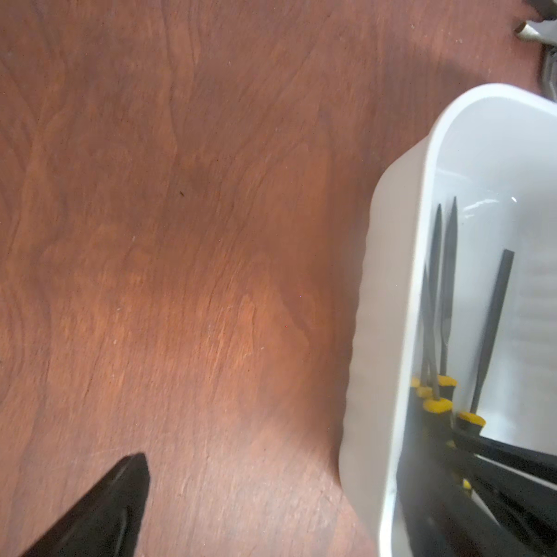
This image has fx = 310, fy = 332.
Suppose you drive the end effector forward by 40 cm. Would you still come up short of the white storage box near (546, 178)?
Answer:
No.
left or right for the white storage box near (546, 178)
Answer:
right
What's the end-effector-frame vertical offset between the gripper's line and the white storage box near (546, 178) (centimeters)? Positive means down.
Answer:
-4.9
